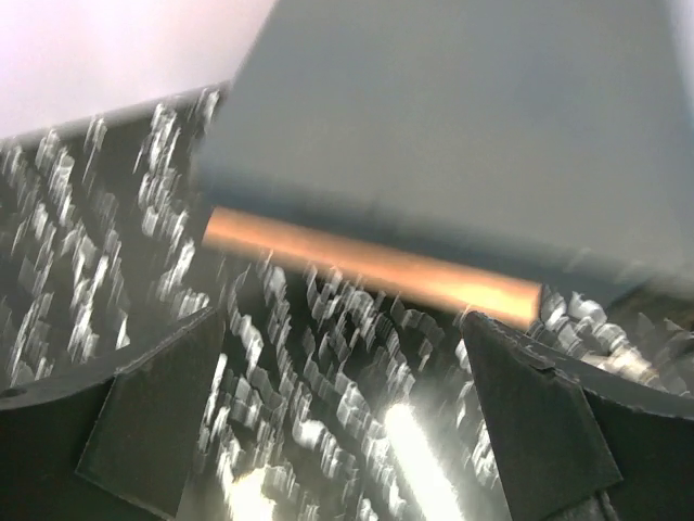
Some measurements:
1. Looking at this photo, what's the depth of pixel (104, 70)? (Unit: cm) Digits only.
57.4
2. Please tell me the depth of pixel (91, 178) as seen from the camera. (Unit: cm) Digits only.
58.6
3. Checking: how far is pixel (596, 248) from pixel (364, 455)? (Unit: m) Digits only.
0.359
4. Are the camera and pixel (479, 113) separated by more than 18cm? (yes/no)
yes
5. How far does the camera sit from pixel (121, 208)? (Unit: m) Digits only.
0.570
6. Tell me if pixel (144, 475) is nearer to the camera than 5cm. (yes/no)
no
